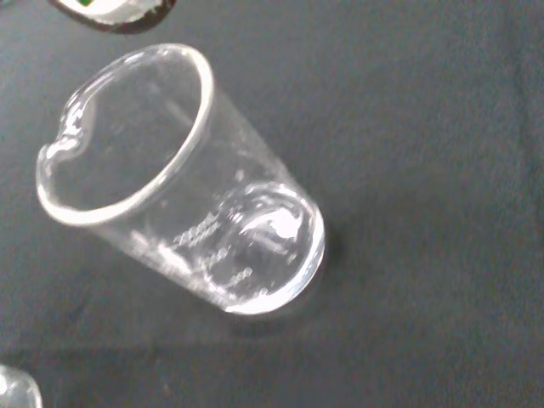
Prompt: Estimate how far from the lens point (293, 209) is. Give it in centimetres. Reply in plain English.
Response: The camera is separated from point (293, 209) by 20.2 cm.

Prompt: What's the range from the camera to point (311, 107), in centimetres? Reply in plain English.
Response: The camera is separated from point (311, 107) by 26.6 cm.

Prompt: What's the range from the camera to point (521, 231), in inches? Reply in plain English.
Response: Measured from the camera, point (521, 231) is 7.5 in away.

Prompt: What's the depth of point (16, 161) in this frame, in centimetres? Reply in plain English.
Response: Point (16, 161) lies at roughly 36.7 cm from the camera.

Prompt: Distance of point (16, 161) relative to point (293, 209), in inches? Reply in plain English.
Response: The distance from point (293, 209) to point (16, 161) is 9.9 in.

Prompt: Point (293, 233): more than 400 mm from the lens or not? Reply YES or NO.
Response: NO.

